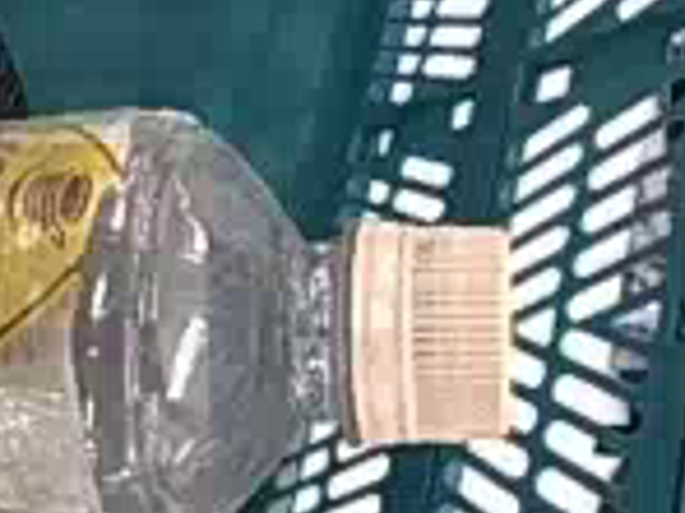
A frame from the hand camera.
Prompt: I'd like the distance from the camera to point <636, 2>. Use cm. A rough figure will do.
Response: Approximately 31 centimeters.

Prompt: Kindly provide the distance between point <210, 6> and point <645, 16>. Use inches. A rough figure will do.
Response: It's about 7 inches.

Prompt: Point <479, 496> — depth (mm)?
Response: Roughly 293 millimeters from the viewpoint.

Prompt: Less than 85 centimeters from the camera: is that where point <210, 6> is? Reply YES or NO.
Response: YES.

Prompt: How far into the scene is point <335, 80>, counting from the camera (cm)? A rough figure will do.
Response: I'd say 44 centimeters.

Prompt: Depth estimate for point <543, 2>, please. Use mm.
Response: Depth: 351 millimeters.

